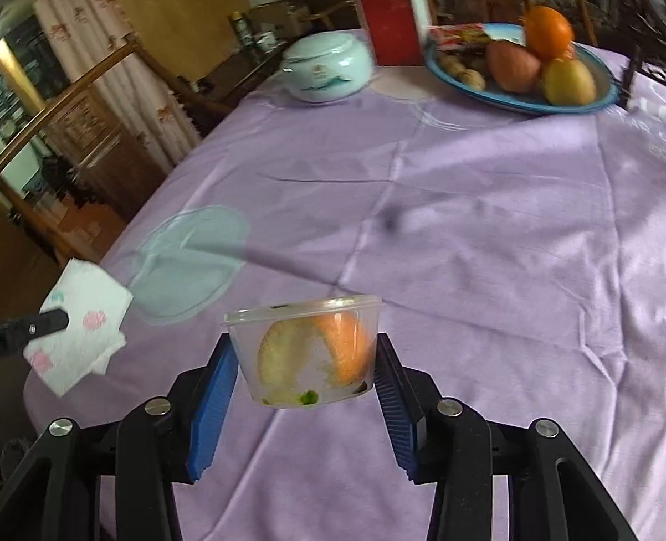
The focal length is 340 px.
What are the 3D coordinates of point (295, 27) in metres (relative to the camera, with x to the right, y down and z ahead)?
(-0.207, -1.526, 1.747)

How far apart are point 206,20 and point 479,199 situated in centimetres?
225.0

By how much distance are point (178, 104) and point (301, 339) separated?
1.94 metres

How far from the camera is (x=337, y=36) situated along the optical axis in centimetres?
41.2

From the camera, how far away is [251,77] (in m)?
1.62

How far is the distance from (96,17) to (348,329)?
1.92 metres

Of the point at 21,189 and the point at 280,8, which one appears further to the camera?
the point at 21,189

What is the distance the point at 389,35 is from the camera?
17.66 inches

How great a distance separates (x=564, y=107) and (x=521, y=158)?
0.398 ft

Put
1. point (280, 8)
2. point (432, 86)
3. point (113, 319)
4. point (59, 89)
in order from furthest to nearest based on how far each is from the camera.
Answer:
point (59, 89) → point (280, 8) → point (432, 86) → point (113, 319)

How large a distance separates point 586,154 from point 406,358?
30.4cm

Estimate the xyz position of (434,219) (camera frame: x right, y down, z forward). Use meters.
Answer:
(0.090, -0.044, 0.292)

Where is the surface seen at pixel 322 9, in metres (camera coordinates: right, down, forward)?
(-0.035, -1.749, 1.804)

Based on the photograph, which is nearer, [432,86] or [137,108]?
[432,86]

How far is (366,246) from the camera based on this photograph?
0.29 meters

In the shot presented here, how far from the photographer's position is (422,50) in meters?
0.45

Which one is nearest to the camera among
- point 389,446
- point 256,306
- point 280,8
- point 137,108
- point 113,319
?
point 389,446

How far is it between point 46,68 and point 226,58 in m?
2.40

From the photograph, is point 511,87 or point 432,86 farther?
point 432,86

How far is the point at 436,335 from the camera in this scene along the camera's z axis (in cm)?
23.4

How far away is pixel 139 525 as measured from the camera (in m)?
0.04

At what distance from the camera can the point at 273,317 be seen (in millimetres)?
111

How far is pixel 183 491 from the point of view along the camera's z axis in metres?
0.20
